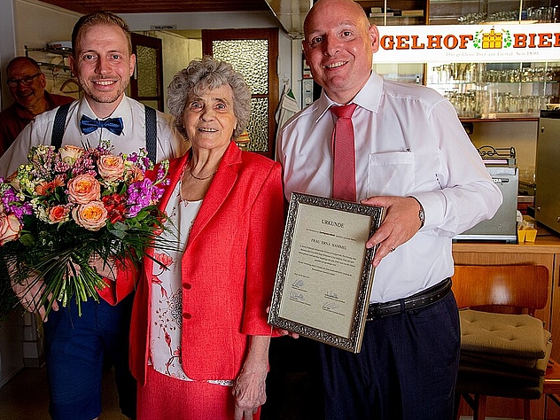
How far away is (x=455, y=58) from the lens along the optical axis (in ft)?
12.4

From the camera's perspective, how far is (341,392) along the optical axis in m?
2.01

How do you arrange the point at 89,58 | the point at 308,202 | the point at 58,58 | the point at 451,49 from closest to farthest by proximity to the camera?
1. the point at 308,202
2. the point at 89,58
3. the point at 451,49
4. the point at 58,58

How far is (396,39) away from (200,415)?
2628mm

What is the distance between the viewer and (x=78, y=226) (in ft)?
5.76

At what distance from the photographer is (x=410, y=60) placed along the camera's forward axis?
3772 mm

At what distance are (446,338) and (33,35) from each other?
159 inches

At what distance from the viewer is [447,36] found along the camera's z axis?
373 cm

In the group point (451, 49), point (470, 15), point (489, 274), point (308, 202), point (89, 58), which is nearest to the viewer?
point (308, 202)

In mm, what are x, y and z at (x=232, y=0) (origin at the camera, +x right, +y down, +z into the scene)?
(-453, -2002, 5795)

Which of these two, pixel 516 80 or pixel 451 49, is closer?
pixel 451 49

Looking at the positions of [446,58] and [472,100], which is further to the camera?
[472,100]

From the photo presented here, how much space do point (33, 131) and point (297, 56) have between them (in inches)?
169

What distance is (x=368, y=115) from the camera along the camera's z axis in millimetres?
2017

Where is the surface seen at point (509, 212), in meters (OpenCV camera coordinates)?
(1.25, 0.01, 3.38)

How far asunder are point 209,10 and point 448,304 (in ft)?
16.1

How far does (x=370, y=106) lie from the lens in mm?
2002

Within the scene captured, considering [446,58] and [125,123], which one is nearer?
[125,123]

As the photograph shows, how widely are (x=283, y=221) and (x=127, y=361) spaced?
83 cm

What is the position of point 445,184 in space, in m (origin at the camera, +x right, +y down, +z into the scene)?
(0.53, -0.08, 1.99)

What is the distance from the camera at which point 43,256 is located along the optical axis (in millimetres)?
1754

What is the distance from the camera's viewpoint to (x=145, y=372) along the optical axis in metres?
2.04

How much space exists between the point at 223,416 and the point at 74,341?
0.61m
